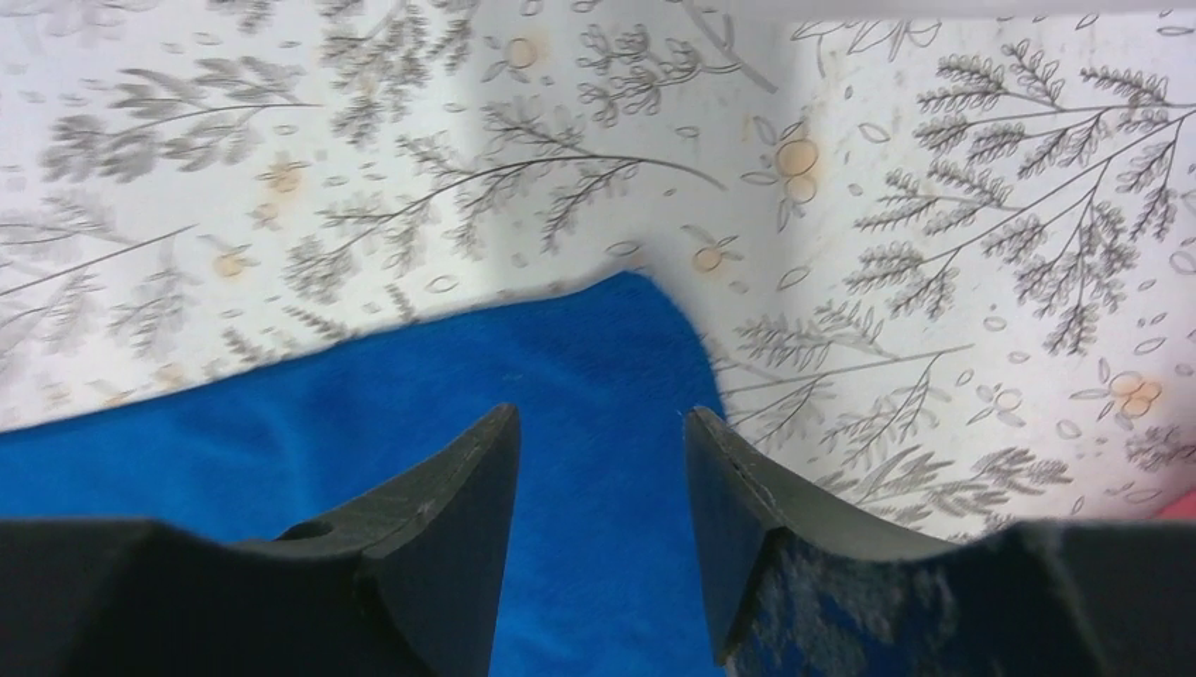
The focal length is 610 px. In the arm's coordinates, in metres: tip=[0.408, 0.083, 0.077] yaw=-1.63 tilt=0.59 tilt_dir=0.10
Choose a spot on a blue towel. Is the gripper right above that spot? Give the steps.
Blue towel: at (234, 457)
Where the gripper would land: (624, 334)
Error right in the image ≈ -0.159 m
Error up in the image ≈ -0.056 m
Image right, in the arm's axes = (cos(yaw), sin(yaw)) = (cos(-1.63), sin(-1.63)) = (-0.059, -0.998)
Image up, in the arm's axes = (-sin(yaw), cos(yaw)) = (0.998, -0.059)
Move = error right × image right + error up × image up = -0.159 × (-0.059, -0.998) + (-0.056) × (0.998, -0.059) = (-0.047, 0.162) m
New position = tip + move = (0.408, 0.083) + (-0.047, 0.162) = (0.361, 0.245) m
Length of the move = √((-0.047)² + 0.162²) = 0.169 m
Lined up (within 0.02 m)? 0.169 ≥ 0.02, so no
